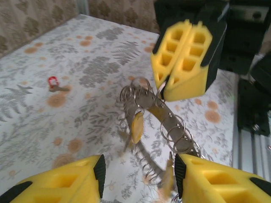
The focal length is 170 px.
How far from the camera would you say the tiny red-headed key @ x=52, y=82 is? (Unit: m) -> Approx. 0.462 m
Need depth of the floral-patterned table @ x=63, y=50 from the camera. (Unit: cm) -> Approx. 56.6 cm
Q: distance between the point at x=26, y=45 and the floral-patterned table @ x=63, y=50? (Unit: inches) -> Approx. 5.3 in
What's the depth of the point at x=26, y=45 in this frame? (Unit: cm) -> Approx. 57.3 cm
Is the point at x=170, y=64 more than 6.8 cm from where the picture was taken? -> Yes
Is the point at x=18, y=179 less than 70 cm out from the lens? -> Yes
